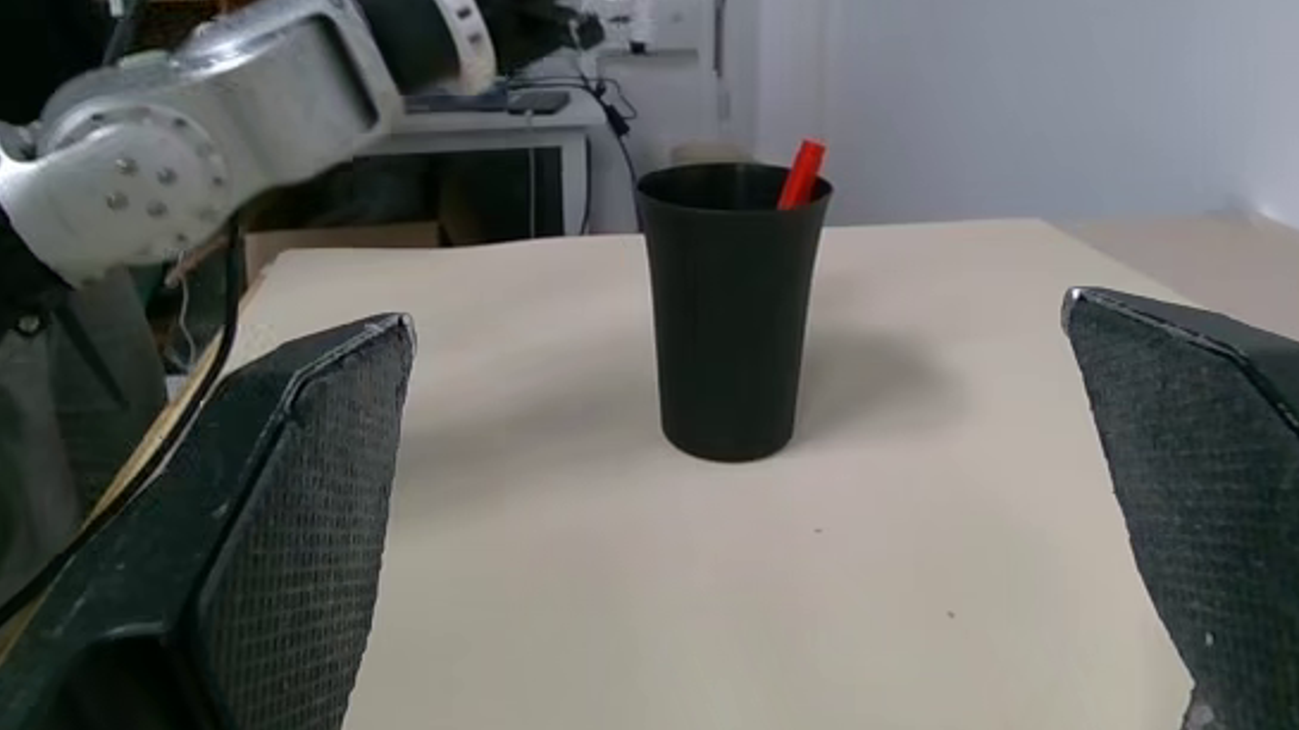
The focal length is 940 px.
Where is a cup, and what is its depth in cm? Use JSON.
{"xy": [723, 335], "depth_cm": 37.4}
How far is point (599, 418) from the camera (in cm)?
43.4
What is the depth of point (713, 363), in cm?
38.0
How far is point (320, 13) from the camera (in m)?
0.304
